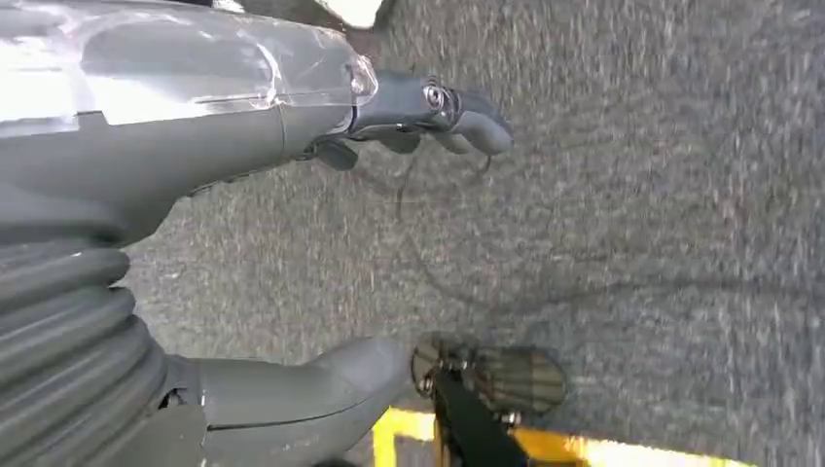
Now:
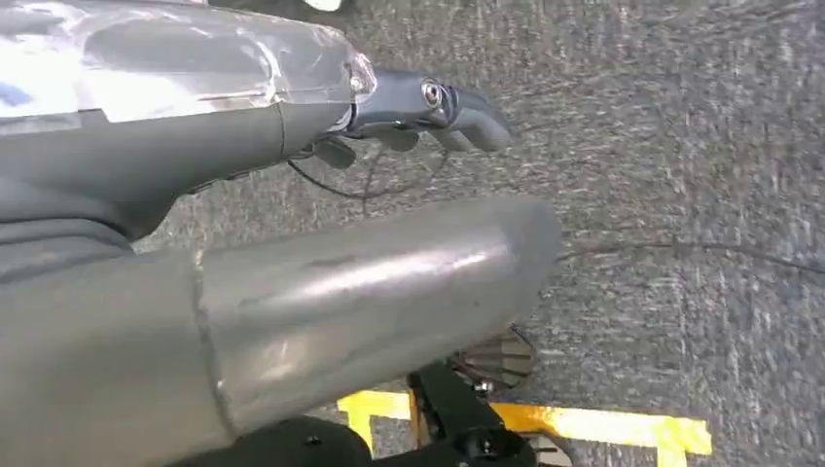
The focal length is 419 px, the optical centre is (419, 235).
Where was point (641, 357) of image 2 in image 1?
[684, 391]
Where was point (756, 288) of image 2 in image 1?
[816, 325]
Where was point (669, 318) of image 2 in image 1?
[715, 351]
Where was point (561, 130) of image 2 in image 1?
[599, 149]
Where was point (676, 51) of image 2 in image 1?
[726, 67]
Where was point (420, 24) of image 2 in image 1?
[454, 41]
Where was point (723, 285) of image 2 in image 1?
[777, 320]
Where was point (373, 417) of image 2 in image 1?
[397, 435]
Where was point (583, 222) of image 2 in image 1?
[620, 245]
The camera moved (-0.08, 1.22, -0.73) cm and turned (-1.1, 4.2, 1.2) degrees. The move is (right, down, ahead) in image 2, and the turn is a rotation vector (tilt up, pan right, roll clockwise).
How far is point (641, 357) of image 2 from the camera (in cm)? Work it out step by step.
Same point in image 1: (684, 391)
Lens distortion: small
Corrected for the turn = (684, 391) rotated by (1.1, -4.2, -1.2) degrees = (644, 371)
Shift in y = 371 - 357 = 14 px
Pixels from centre = 371 - 235 = 136 px
Depth = (focal length × move down - pixels from centre × move ahead) / shift = (419 × 1.22 - 136 × (-0.73)) / 14 = (511.18 - (-99.28)) / 14 = 610.46 / 14 = 43.6 cm
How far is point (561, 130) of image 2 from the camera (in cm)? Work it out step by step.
Same point in image 1: (599, 149)
Lens distortion: small
Corrected for the turn = (599, 149) rotated by (1.1, -4.2, -1.2) degrees = (562, 140)
Shift in y = 140 - 130 = 10 px
Pixels from centre = 140 - 235 = -95 px
Depth = (focal length × move down - pixels from centre × move ahead) / shift = (419 × 1.22 - (-95) × (-0.73)) / 10 = (511.18 - 69.35) / 10 = 441.83 / 10 = 44.2 cm
